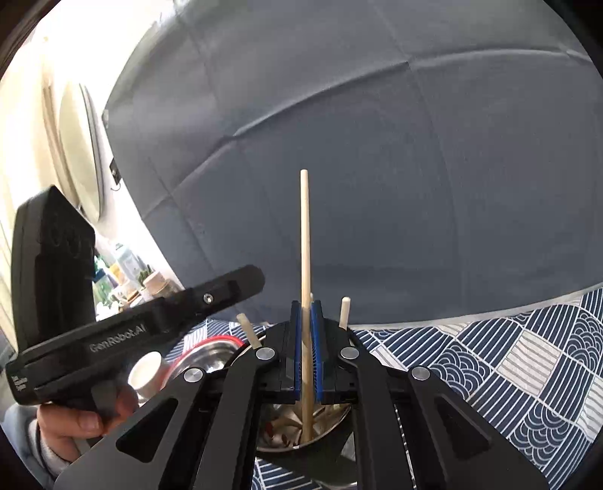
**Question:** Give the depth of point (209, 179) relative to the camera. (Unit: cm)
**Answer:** 30 cm.

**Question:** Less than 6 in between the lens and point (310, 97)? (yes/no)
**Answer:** No.

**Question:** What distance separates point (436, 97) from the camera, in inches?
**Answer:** 6 in.

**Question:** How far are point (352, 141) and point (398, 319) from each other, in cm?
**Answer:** 24 cm.

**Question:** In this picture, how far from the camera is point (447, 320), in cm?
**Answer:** 27 cm.

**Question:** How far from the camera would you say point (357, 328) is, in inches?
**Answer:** 13 in.

